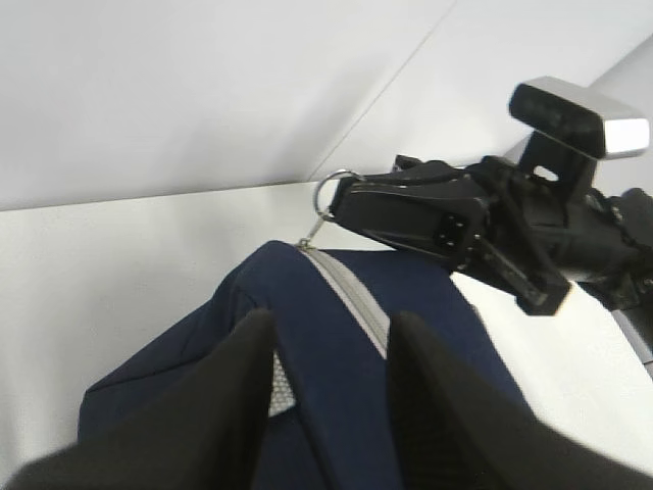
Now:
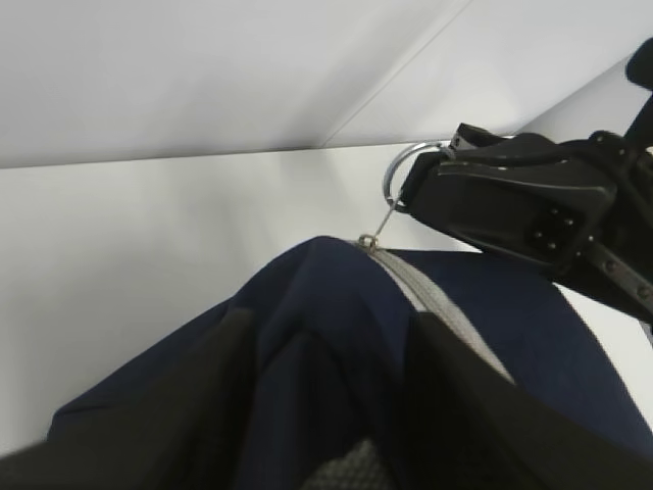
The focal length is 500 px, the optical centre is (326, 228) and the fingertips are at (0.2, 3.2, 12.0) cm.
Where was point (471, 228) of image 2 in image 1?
[386, 232]
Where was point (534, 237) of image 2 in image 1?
[439, 238]
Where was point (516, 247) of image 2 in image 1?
[423, 245]
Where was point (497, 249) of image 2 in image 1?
[406, 247]
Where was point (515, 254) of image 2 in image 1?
[420, 250]
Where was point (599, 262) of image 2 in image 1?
[483, 254]
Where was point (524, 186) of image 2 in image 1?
[420, 199]
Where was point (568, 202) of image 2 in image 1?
[454, 210]
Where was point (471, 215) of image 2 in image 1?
[386, 218]
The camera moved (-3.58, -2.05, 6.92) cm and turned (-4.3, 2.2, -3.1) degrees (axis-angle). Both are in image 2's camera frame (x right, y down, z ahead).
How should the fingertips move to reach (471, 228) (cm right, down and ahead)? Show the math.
Same point in image 1: (386, 232)
Lens distortion: small
Corrected for the turn = (386, 232) rotated by (4.3, -2.2, 3.1) degrees = (367, 197)
Parallax in x = 367 − 471 = -104 px
Pixels from centre = 367 − 326 = 41 px
Depth = (focal length × move right − pixels from centre × move ahead) ÷ parallax = (500 × (-3.58) − 41 × 6.92) ÷ (-104) = (-1790 − 283.72) ÷ (-104) = -2073.72 ÷ (-104) = 19.9 cm
Right of the camera = (x − centre x) × depth ÷ focal length = (471 − 326) × 19.9 ÷ 500 = 5.8 cm
Down from the camera = (y − centre y) × depth ÷ focal length = (228 − 228) × 19.9 ÷ 500 = 0.0 cm
Offset = (right, down, depth) − fingertips = (5.8, 0.0, 19.9) − (0.2, 3.2, 12.0) = (5.6, -3.2, 7.9) cm
Between the fingers? no
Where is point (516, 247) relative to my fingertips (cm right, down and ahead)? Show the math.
Same point in image 1: (423, 245)
Lens distortion: small
Corrected for the turn = (423, 245) rotated by (4.3, -2.2, 3.1) degrees = (403, 212)
Parallax in x = 403 − 516 = -113 px
Pixels from centre = 403 − 326 = 77 px
Depth = (focal length × move right − pixels from centre × move ahead) ÷ parallax = (500 × (-3.58) − 77 × 6.92) ÷ (-113) = (-1790 − 532.84) ÷ (-113) = -2322.84 ÷ (-113) = 20.6 cm
Right of the camera = (x − centre x) × depth ÷ focal length = (516 − 326) × 20.6 ÷ 500 = 7.8 cm
Down from the camera = (y − centre y) × depth ÷ focal length = (247 − 228) × 20.6 ÷ 500 = 0.8 cm
Offset = (right, down, depth) − fingertips = (7.8, 0.8, 20.6) − (0.2, 3.2, 12.0) = (7.6, -2.4, 8.6) cm
Between the fingers? no
